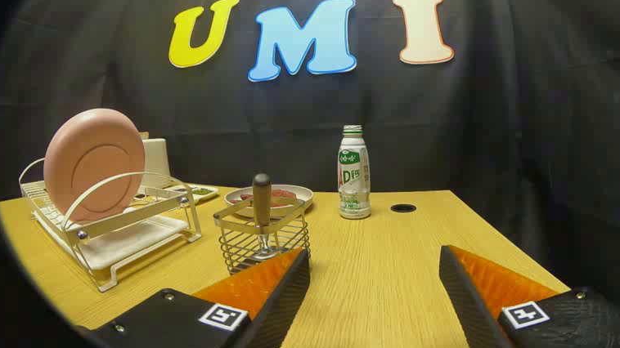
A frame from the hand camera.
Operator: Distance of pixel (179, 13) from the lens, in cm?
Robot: ~83.3 centimeters
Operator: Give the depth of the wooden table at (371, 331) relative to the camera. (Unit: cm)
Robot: ~18.1 centimeters
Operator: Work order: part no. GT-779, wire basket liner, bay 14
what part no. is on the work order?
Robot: GT-779
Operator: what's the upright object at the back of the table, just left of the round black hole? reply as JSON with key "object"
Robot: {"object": "bottle"}
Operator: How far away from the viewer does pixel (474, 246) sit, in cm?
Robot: ~30.6 centimeters
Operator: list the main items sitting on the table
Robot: dish rack, pink plate, wire basket, bottle, plate of food
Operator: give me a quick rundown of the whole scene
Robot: A light wood table stands in front of a black cloth backdrop with big colored letters on it. A dish rack is on the left, a wire basket holding a utensil is near the middle, and a bottle stands further back. Two gripper fingers with orange parts and square markers come in from the bottom.
